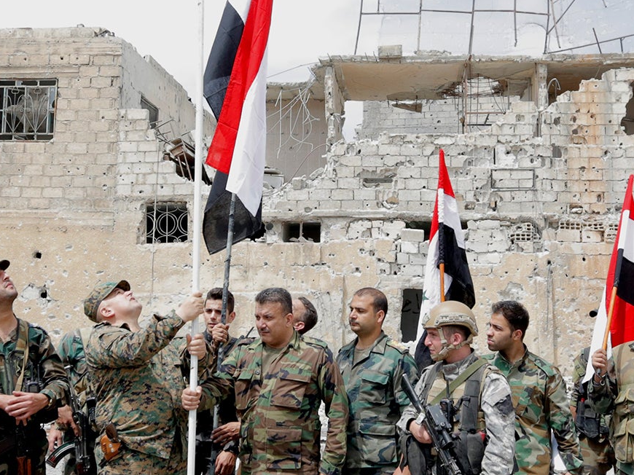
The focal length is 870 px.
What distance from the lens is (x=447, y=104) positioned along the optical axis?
2064 cm

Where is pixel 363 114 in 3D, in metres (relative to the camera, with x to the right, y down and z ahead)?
(1.03, -2.90, 20.73)

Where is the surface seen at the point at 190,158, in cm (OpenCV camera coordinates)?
(-201, -125, 1363)

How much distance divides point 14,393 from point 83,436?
1.99ft

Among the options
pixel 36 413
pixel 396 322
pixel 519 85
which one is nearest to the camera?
pixel 36 413

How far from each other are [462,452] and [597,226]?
9921 mm

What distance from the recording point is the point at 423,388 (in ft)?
15.1

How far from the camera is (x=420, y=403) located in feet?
14.2

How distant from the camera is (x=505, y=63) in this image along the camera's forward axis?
49.1 ft

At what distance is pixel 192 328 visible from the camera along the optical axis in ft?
14.2

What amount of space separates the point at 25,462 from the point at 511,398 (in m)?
2.50

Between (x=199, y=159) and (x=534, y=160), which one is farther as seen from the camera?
(x=534, y=160)

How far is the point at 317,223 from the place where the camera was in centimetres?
1369

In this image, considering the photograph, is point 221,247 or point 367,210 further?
point 367,210

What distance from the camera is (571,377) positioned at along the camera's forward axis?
43.3 ft

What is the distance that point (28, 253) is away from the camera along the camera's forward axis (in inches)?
523

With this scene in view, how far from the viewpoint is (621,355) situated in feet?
17.0

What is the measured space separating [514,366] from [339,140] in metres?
11.0

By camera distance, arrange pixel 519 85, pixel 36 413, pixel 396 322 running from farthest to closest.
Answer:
1. pixel 519 85
2. pixel 396 322
3. pixel 36 413

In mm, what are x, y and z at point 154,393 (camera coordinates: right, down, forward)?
(-821, 781, 4334)

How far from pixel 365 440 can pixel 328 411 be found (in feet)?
0.97

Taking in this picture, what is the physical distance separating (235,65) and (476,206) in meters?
9.33

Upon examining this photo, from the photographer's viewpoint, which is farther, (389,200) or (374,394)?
(389,200)
